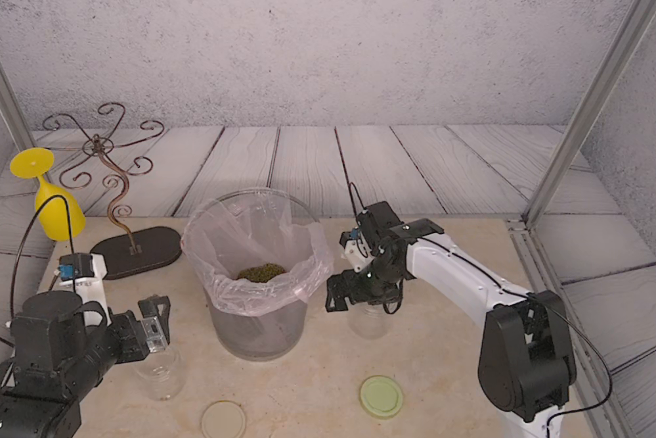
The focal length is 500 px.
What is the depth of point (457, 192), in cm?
122.7
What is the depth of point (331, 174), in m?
1.180
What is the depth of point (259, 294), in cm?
75.7
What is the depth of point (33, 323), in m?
0.466
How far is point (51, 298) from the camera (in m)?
0.507
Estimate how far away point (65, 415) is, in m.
0.468
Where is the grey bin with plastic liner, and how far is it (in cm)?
(229, 231), 93.2 cm
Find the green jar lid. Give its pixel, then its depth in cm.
(379, 394), 92.6 cm
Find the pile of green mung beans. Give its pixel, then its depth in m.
(268, 270), 1.028 m
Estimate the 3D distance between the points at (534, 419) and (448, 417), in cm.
34.3
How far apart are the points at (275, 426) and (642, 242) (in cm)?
75.2
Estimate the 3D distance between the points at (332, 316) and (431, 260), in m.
0.395
